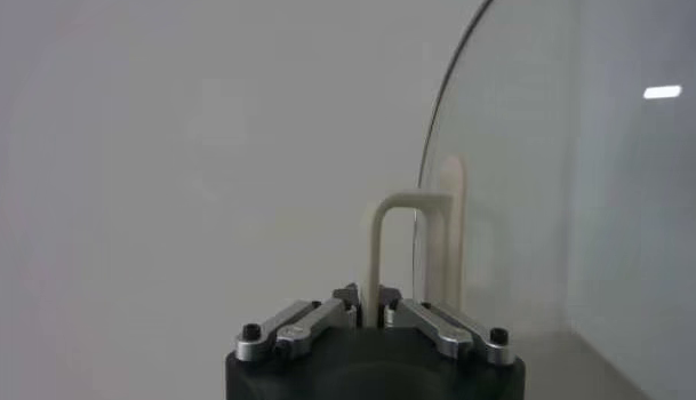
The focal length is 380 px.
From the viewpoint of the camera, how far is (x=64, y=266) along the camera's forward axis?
0.54 metres

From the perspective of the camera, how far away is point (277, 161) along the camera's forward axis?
19.66 inches

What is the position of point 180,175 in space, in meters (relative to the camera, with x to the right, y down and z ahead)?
(-0.229, -0.034, 0.513)

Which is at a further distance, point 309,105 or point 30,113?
point 30,113

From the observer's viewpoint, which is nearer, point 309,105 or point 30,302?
point 309,105

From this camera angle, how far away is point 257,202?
19.84 inches

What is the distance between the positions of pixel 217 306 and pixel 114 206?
0.20m

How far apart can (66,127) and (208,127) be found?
210 mm

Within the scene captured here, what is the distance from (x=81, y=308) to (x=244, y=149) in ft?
1.08

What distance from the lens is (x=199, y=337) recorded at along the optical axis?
52.1 cm

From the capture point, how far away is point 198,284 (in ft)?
1.70

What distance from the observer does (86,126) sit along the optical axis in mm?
524

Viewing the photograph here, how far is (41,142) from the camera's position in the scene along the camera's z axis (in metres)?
0.53

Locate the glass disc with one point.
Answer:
[544,182]

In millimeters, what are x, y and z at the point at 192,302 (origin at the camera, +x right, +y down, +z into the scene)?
(-215, 141, 520)

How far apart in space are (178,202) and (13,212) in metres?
0.25

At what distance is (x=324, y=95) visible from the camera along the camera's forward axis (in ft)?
1.60

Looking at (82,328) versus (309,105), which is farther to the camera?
(82,328)
